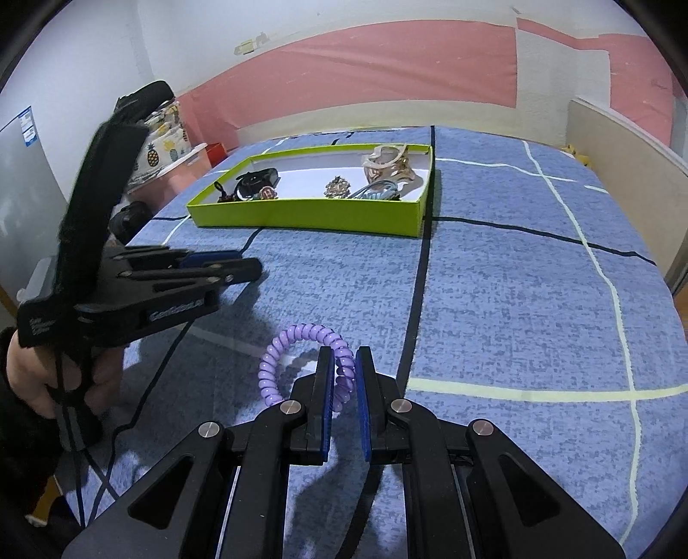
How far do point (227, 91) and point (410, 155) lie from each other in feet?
5.74

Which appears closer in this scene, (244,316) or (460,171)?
(244,316)

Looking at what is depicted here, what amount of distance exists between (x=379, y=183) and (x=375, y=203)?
0.191 ft

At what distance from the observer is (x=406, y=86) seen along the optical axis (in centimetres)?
102.5

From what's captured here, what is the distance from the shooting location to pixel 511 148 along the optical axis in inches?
12.68

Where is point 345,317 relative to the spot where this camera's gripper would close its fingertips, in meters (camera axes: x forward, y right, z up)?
(0.038, 0.000, 0.018)

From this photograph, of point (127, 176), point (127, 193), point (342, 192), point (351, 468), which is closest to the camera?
point (127, 176)

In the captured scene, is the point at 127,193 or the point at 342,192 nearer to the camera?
the point at 342,192

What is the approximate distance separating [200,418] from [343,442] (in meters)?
0.09

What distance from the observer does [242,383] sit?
0.14 m

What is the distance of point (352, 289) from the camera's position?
0.18 meters

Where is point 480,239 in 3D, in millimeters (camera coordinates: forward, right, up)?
(197, 115, 42)

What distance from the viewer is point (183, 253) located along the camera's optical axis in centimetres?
17.6

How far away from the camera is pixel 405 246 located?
0.20m

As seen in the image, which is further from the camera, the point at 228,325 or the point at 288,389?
the point at 228,325

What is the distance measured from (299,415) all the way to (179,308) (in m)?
0.08

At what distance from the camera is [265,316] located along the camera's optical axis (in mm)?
179

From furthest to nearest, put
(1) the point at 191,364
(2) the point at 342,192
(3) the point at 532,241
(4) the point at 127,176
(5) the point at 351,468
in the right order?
(2) the point at 342,192 > (3) the point at 532,241 > (1) the point at 191,364 > (5) the point at 351,468 > (4) the point at 127,176

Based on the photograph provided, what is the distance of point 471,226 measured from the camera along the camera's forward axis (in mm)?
209

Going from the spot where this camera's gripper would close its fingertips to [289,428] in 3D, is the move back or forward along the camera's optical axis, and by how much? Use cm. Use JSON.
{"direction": "back", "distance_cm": 6.1}

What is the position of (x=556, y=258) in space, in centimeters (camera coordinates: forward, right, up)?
(16.8, 18.0, 2.6)

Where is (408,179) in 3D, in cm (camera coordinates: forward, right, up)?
(26.1, 7.1, 11.7)

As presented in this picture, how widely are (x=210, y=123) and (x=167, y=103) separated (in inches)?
23.17

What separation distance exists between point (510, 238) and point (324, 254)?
0.531 ft

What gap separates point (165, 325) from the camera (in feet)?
0.34

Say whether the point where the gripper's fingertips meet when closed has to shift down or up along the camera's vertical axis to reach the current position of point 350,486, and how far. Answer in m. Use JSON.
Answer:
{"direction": "down", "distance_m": 0.056}

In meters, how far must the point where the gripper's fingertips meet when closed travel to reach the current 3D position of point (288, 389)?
0.04
